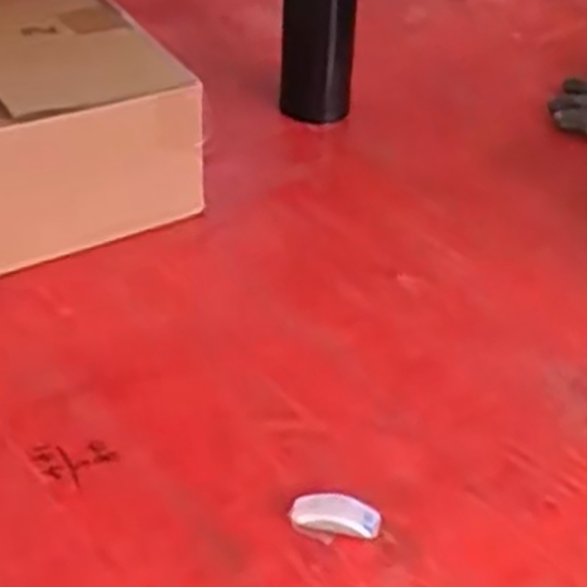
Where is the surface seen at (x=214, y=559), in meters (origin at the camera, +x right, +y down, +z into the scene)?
(-0.038, 0.130, 0.496)

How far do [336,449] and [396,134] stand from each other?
0.337 metres

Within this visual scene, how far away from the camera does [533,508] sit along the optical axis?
52.8cm

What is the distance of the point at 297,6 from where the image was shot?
81.5 cm

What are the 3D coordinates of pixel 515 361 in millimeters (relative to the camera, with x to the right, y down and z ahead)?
(139, 43, 617)

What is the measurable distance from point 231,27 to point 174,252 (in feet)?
1.232

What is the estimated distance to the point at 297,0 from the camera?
811mm

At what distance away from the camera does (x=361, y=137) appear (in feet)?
2.684

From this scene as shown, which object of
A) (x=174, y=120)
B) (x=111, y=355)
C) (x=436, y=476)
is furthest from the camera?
(x=174, y=120)

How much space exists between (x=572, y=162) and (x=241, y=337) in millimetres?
371

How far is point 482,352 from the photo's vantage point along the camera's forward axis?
62.1 cm

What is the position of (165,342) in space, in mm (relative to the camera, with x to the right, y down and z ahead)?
(-79, 30, 623)

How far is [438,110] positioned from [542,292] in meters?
0.257

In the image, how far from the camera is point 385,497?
1.755 feet

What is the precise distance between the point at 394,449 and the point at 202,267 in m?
0.207

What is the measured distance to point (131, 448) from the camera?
0.552 meters

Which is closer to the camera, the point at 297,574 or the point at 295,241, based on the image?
the point at 297,574

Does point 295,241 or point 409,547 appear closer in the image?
point 409,547

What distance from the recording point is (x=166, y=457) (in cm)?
54.9

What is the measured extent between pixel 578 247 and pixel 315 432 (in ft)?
0.899

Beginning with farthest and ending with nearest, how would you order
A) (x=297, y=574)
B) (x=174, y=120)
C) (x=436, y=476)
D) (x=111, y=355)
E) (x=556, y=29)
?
(x=556, y=29), (x=174, y=120), (x=111, y=355), (x=436, y=476), (x=297, y=574)

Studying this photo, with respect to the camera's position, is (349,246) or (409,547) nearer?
(409,547)

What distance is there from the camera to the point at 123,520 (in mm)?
515
